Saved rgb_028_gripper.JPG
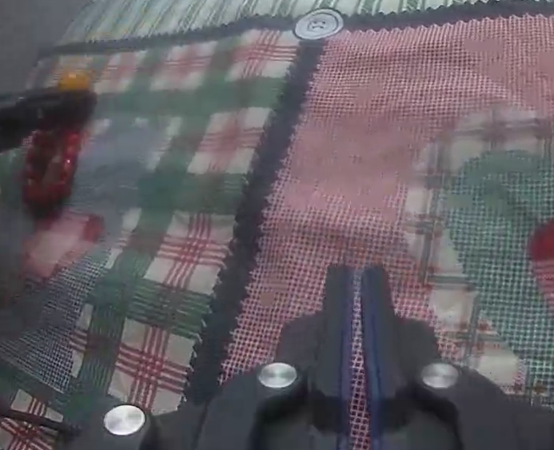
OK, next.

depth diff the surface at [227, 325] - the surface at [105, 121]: -0.083 metres
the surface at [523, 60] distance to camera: 0.162 metres
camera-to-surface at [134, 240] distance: 0.197 metres
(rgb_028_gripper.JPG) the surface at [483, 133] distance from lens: 0.157 metres
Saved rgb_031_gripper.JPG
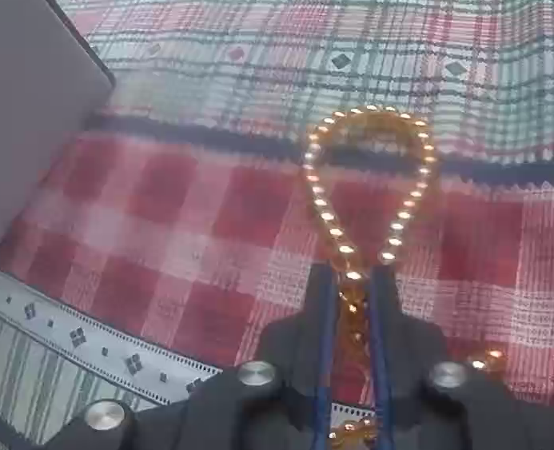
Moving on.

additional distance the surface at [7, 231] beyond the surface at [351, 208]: 0.056 metres
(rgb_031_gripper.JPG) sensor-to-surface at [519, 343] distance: 0.141 metres
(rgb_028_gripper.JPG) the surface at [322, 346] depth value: 0.087 metres
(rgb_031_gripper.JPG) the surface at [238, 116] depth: 0.214 metres
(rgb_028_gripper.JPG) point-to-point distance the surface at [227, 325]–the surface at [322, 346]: 0.081 metres
